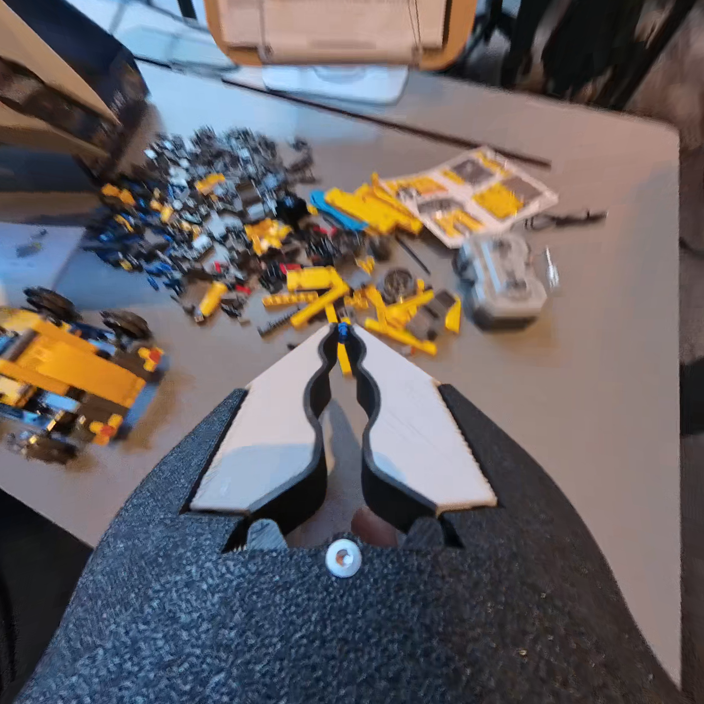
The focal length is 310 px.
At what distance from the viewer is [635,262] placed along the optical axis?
346 mm

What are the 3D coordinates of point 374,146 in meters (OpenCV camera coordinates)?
(0.031, -0.286, 0.443)

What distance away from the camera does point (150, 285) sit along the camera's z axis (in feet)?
1.06

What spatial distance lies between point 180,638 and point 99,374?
24.2cm

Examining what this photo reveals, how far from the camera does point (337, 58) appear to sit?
1.368 ft

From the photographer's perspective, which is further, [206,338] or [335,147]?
[335,147]

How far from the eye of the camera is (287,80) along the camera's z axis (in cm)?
51.7

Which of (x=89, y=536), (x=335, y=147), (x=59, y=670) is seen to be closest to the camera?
(x=59, y=670)

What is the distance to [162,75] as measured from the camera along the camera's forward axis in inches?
20.80

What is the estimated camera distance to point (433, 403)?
3.56 inches

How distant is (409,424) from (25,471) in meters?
0.32

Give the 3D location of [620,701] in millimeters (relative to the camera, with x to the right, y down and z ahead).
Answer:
(33, 43, 38)

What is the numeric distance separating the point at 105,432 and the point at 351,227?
0.970 ft

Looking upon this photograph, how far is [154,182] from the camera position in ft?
1.28

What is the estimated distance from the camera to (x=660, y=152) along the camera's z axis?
0.44 meters

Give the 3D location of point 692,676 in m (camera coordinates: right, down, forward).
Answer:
(0.749, 0.715, 0.678)

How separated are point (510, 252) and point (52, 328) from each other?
377 millimetres

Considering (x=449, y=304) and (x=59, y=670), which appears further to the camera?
(x=449, y=304)

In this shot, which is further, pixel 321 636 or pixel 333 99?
pixel 333 99

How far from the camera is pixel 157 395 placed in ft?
0.88

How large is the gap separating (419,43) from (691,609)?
4.265ft

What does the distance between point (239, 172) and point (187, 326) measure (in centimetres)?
22.4

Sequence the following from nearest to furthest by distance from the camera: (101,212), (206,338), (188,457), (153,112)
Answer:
(188,457)
(206,338)
(101,212)
(153,112)
